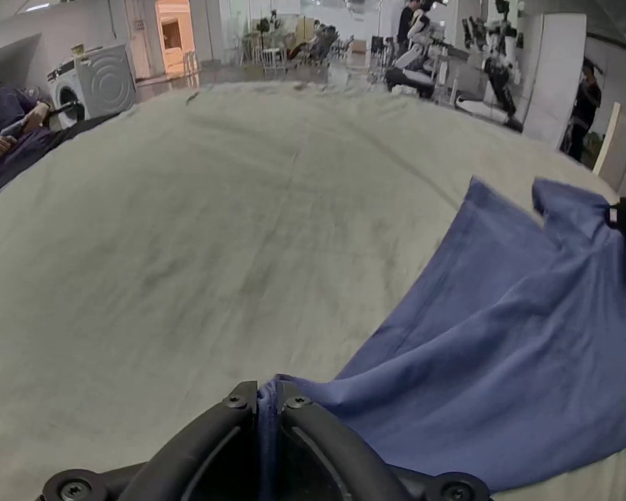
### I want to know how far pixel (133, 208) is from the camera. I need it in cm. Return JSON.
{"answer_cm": 24.4}

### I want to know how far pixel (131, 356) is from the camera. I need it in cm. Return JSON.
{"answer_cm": 13.3}

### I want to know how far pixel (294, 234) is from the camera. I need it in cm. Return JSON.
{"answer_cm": 22.7}

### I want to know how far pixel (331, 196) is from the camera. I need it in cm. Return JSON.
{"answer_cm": 27.4}

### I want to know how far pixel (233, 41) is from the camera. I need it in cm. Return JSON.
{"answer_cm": 493.2}

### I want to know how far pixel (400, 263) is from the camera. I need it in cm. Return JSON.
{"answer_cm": 21.2}

